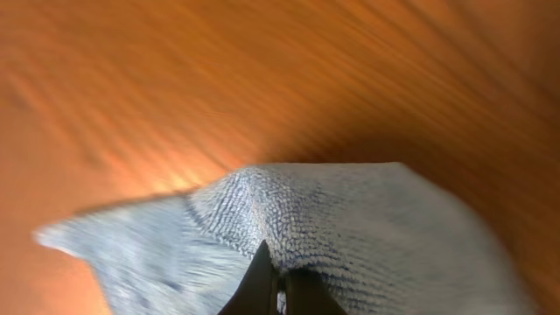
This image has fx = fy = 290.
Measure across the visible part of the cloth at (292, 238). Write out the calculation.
Real size ≈ 32.0 cm
Edge pixels: (38, 238), (493, 238)
Size in the image = 493 − 38 = 455 px
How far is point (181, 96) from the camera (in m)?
0.199
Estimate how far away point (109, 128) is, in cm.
21.0
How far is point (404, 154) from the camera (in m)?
0.174
